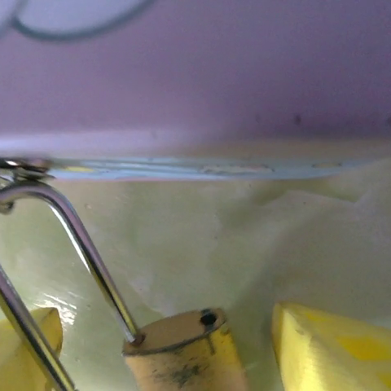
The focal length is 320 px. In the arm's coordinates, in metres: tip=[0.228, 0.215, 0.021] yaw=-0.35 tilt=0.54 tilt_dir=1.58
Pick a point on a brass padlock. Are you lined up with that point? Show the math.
Brass padlock: pixel (182, 354)
Going straight down, the gripper lands at: (166, 320)
Offset right in the image ≈ 0.007 m
Offset up in the image ≈ -0.003 m
Image right, in the arm's axes = (cos(yaw), sin(yaw)) = (cos(-0.35), sin(-0.35)) = (0.939, -0.343)
Image up, in the arm's axes = (-sin(yaw), cos(yaw)) = (0.343, 0.939)
Move = offset right × image right + offset up × image up = 0.007 × (0.939, -0.343) + (-0.003) × (0.343, 0.939) = (0.006, -0.005) m
Target = tip + move = (0.228, 0.215) + (0.006, -0.005) = (0.234, 0.210) m
Length of the move = √(0.006² + (-0.005)²) = 0.008 m
Lined up (within 0.02 m)? 0.008 < 0.02, so yes
